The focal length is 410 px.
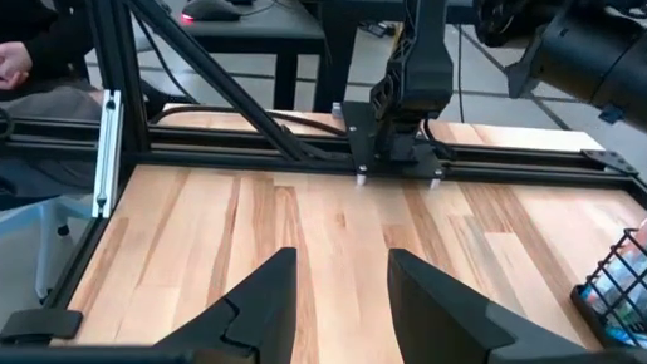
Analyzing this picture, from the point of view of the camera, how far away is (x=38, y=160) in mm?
529

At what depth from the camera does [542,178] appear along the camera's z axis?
2.037ft

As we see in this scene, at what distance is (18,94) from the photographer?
3.019 feet

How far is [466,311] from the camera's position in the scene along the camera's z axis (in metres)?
0.07

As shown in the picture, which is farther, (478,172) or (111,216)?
(478,172)

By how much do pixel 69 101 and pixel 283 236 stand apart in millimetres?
734

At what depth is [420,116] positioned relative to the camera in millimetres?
538

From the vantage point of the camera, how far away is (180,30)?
0.45 meters

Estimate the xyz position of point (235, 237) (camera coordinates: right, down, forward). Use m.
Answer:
(-0.101, 0.064, 0.459)

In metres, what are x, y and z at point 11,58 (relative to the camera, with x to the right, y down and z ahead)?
(-0.707, -0.281, 0.893)

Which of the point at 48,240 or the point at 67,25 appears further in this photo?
the point at 48,240

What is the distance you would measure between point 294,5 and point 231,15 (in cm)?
20.7

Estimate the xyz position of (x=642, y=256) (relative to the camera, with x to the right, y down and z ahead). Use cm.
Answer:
(28.9, 6.8, 37.9)

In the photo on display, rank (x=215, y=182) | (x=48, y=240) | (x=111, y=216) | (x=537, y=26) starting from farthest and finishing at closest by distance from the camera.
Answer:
(x=48, y=240), (x=215, y=182), (x=111, y=216), (x=537, y=26)

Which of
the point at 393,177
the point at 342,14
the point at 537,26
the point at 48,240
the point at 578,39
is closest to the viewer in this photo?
the point at 578,39

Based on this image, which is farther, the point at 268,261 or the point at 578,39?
the point at 578,39

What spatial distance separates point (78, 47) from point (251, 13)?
1.439 ft

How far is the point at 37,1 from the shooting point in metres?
0.96

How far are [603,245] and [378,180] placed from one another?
0.969 ft

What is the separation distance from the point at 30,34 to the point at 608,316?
4.113 ft

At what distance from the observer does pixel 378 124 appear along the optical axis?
580mm

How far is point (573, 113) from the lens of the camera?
2.99 m

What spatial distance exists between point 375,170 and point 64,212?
4.021 feet
